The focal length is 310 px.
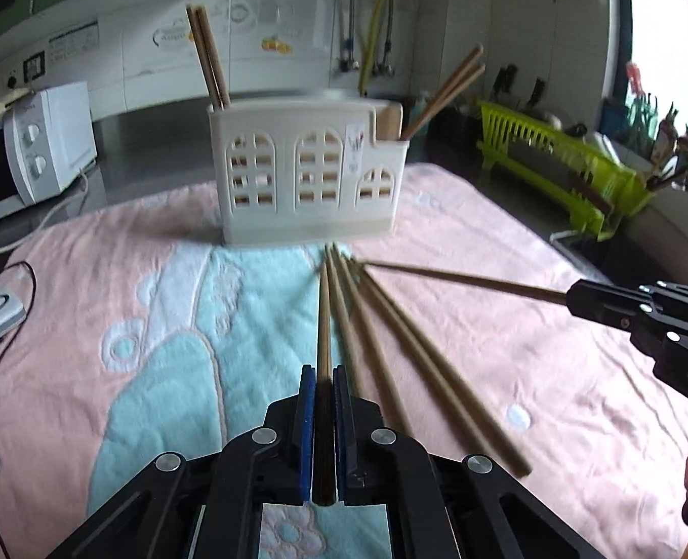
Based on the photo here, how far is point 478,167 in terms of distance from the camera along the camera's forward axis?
739mm

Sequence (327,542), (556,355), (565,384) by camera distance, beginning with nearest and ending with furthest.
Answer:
1. (327,542)
2. (565,384)
3. (556,355)

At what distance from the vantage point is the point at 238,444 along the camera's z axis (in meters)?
0.072

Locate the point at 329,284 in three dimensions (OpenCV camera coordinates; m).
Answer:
(-0.012, 0.005, 0.272)

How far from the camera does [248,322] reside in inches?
9.06

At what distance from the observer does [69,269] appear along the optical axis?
0.254m

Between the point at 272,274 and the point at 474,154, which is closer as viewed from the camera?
the point at 272,274

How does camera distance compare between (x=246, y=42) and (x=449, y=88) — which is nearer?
(x=449, y=88)

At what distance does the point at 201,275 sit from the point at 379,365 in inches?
7.08

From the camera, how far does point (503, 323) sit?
256 millimetres

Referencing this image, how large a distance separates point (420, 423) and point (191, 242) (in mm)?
283

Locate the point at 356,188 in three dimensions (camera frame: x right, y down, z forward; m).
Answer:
(0.013, -0.091, 0.303)

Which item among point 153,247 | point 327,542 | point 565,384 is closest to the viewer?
point 327,542

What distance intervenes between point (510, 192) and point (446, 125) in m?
0.459

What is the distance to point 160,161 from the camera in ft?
1.904

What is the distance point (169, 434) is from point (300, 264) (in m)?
0.191

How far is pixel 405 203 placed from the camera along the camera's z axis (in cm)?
43.0

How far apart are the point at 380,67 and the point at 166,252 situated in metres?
0.992

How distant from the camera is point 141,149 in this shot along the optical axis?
2.310ft

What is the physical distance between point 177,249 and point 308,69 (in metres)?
0.857

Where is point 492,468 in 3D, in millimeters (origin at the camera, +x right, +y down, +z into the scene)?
(39, 48, 63)

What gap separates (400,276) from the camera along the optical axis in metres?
0.293

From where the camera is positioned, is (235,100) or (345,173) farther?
(235,100)
